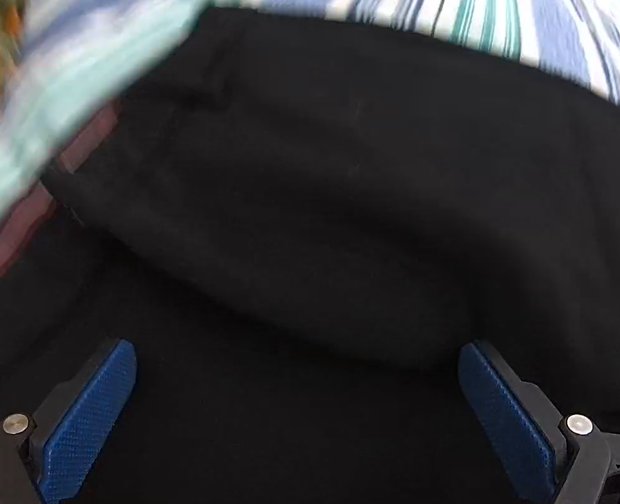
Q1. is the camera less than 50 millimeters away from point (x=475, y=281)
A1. Nope.

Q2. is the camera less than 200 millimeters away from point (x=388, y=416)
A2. Yep.

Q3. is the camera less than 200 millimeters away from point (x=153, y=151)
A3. Yep.

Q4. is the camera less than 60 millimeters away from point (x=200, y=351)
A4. Nope.

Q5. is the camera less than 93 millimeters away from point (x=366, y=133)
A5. Nope.

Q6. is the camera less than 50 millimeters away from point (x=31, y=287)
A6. Nope.

